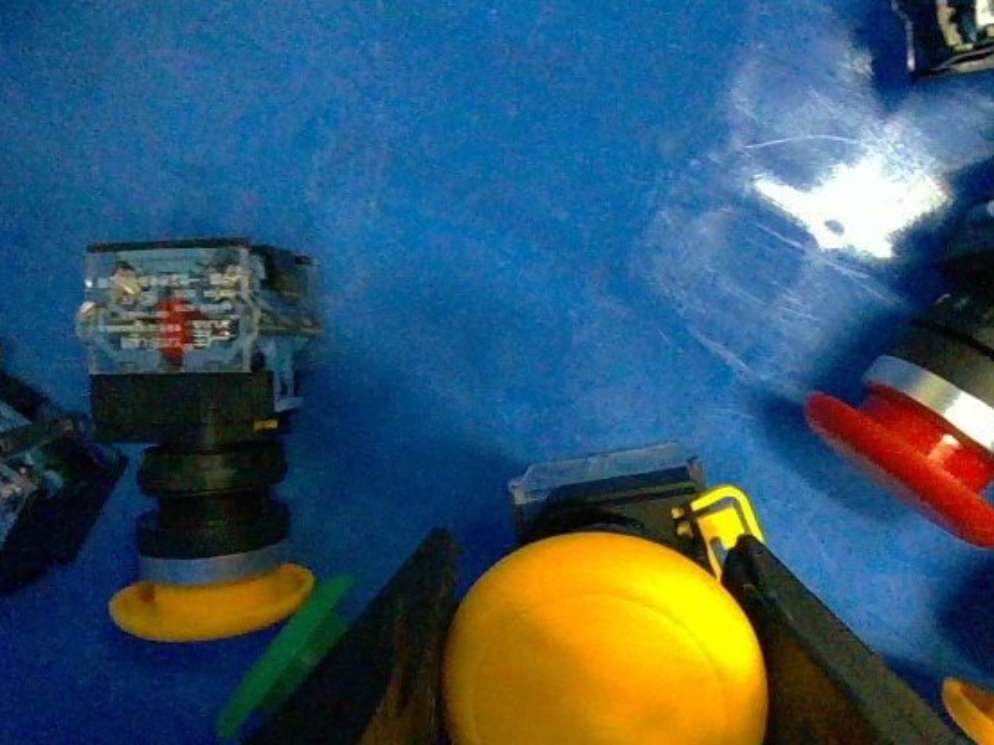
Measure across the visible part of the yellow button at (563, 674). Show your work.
True size ≈ 3.6 cm
Edge pixels: (443, 674), (766, 674)
Apparent size = 766 - 443 = 323 px
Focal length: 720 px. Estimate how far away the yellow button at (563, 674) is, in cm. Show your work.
Depth = focal length * true size / apparent size = 720 * 3.6 / 323 = 8.0 cm
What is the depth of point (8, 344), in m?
0.173
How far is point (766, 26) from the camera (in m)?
0.139
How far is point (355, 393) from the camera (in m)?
0.160
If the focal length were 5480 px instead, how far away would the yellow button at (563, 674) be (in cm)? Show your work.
Depth = focal length * true size / apparent size = 5480 * 3.6 / 323 = 61.1 cm
